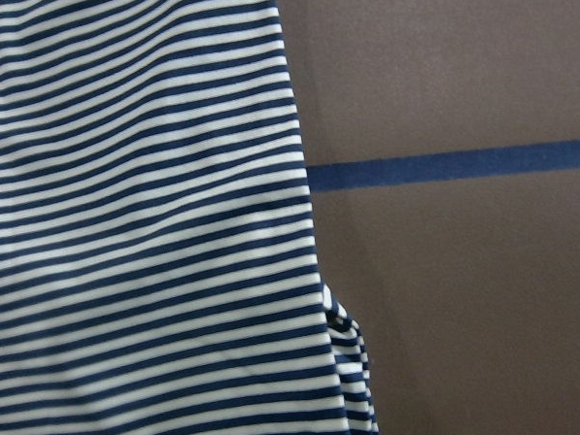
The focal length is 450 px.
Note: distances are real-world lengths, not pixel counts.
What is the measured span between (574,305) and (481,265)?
3.3 centimetres

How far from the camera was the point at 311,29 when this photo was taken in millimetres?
177

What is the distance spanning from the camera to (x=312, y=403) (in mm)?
149

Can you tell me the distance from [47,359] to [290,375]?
0.09 m

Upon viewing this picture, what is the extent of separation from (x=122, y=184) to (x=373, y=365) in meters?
0.12

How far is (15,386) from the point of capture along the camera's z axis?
17.0 cm

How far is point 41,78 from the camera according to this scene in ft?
0.61

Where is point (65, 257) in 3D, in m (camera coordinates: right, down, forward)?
(-0.088, 0.016, 0.175)

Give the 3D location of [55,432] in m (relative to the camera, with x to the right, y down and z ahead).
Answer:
(-0.086, 0.079, 0.165)

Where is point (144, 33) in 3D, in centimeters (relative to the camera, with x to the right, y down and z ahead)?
(-5.9, -7.4, 18.0)

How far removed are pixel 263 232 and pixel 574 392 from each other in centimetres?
11.9

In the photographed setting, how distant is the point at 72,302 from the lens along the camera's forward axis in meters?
0.17

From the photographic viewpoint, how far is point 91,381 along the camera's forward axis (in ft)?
0.54

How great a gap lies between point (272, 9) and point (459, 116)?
0.267 feet

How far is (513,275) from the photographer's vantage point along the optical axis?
159mm

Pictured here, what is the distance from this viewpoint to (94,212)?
0.18m

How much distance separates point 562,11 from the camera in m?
0.17

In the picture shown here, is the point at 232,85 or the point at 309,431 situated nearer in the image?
the point at 309,431

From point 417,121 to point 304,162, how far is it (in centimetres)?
4.6

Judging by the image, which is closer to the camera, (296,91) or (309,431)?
(309,431)
